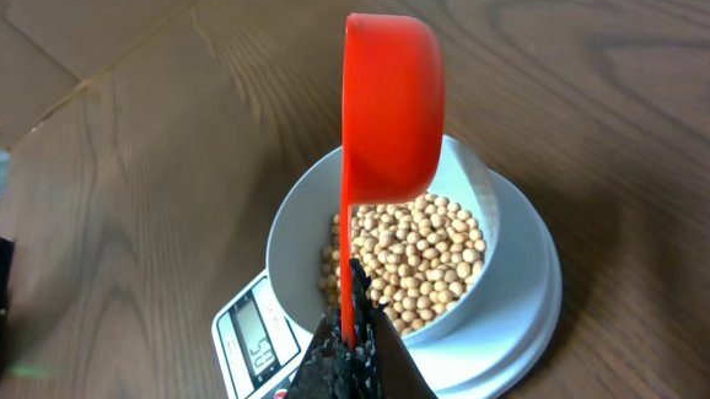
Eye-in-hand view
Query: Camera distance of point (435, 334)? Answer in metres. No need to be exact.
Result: roughly 0.18 metres
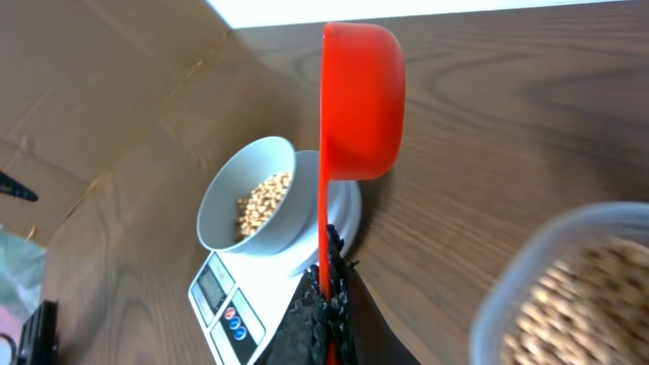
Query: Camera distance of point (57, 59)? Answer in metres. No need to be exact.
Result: roughly 0.80 metres
